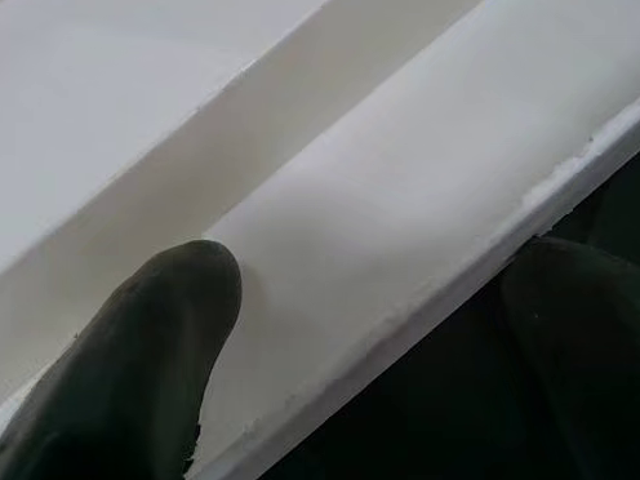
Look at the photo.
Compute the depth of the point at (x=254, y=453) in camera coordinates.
3 inches
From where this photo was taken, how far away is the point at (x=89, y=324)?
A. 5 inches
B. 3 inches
B
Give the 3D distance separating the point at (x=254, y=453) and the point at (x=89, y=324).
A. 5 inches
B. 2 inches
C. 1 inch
C
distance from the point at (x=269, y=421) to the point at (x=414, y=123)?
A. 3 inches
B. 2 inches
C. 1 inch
A
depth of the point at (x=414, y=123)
5 inches
